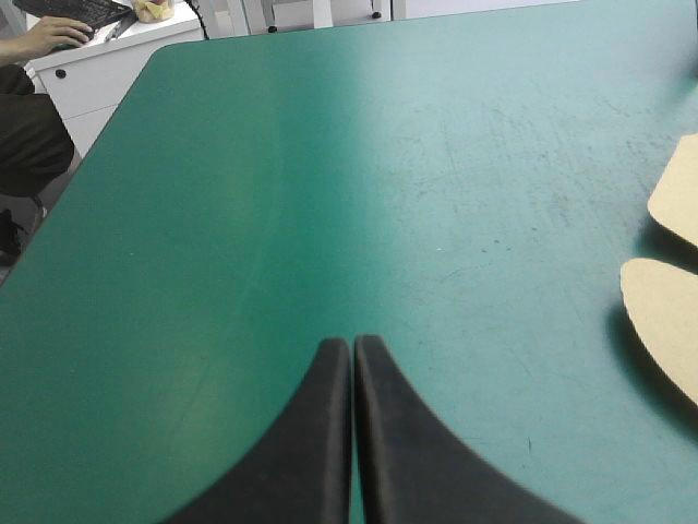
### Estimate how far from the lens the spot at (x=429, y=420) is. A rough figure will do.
8 cm.

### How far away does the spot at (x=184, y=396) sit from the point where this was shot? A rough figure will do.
31 cm.

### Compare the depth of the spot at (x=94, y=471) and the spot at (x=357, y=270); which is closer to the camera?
The spot at (x=94, y=471).

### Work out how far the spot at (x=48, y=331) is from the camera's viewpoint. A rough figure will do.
35 cm.

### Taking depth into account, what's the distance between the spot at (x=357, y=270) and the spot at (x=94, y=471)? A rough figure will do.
19 cm.

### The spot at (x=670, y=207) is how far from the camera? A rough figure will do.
38 cm.

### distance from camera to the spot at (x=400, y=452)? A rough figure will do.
7 cm.

